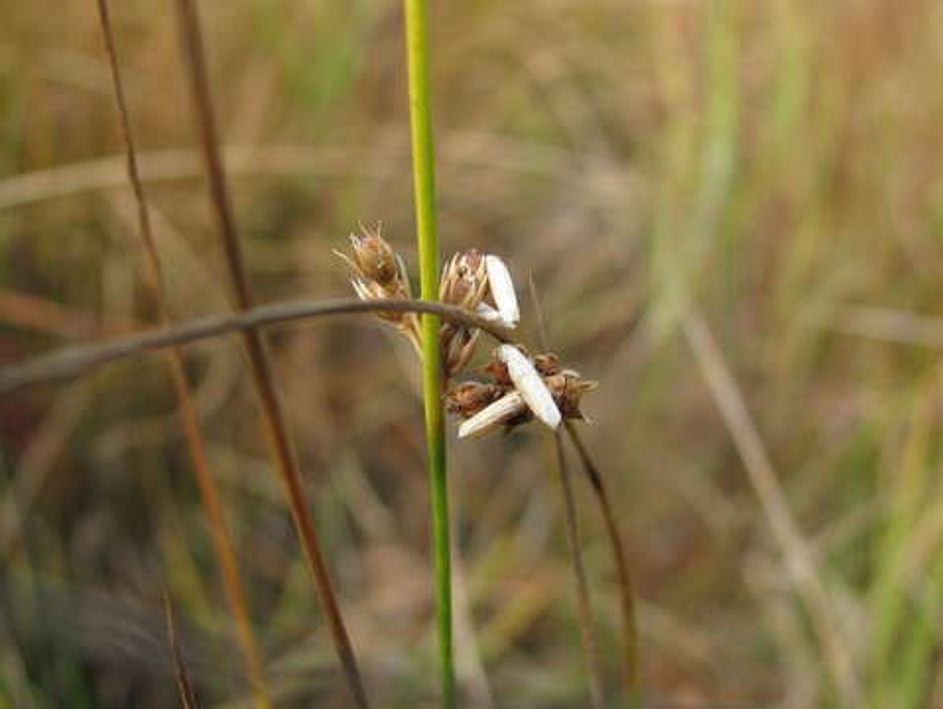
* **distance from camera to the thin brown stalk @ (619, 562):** 12.3 cm
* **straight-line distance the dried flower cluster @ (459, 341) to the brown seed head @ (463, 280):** 0.6 cm
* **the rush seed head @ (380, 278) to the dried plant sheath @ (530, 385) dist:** 1.3 cm
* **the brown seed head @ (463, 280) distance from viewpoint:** 11.1 cm
